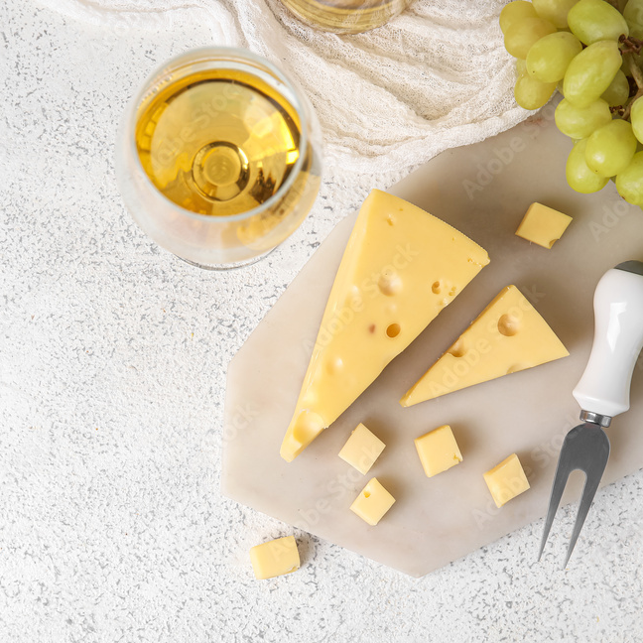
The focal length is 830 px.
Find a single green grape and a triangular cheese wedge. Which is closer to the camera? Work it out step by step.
Single green grape: pixel (591, 72), depth: about 34.6 cm
Triangular cheese wedge: pixel (379, 306), depth: about 40.4 cm
Depths: 34.6 < 40.4
Closer: single green grape
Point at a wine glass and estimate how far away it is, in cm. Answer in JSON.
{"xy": [219, 157], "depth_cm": 36.1}
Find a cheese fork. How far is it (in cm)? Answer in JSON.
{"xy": [606, 379], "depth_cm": 40.3}
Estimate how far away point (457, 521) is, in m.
0.43
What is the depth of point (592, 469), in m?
0.41
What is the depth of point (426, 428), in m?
0.42
